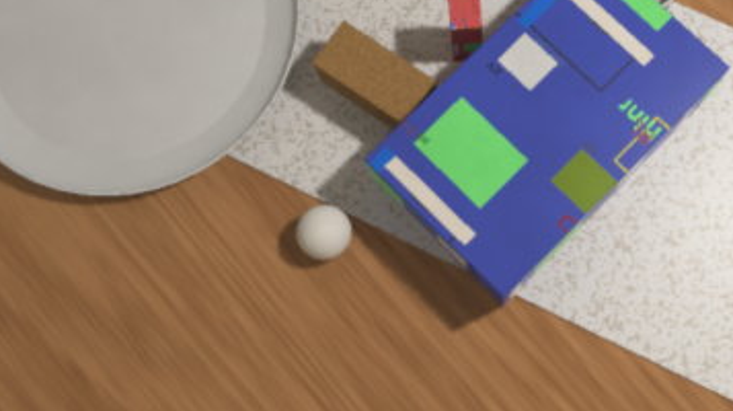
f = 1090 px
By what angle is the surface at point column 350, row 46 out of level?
0 degrees.
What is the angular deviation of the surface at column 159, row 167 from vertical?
69 degrees.
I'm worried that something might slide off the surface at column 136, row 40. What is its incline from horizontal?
0 degrees.
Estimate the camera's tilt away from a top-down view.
12 degrees.
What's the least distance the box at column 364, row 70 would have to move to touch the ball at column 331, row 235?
7.4 centimetres.
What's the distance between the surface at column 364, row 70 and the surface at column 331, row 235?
12.1 centimetres.
